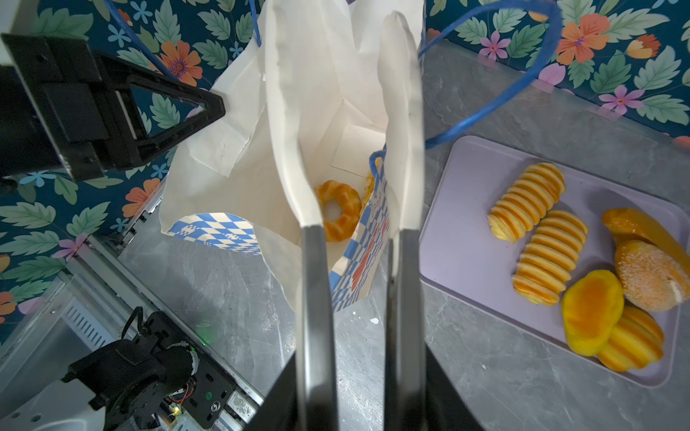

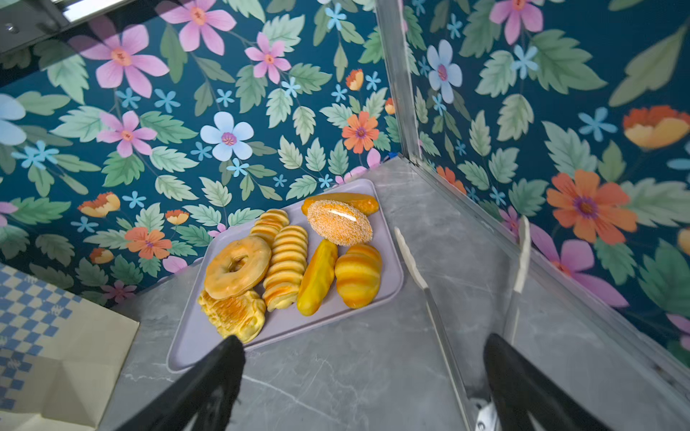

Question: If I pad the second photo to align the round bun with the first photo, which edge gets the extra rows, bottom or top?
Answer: top

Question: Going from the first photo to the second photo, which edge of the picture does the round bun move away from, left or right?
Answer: right

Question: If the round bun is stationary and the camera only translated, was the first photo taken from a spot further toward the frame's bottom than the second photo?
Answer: no

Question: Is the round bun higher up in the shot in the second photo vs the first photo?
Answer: yes

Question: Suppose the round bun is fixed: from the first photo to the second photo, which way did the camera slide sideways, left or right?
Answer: right

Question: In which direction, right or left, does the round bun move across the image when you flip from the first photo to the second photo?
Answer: left

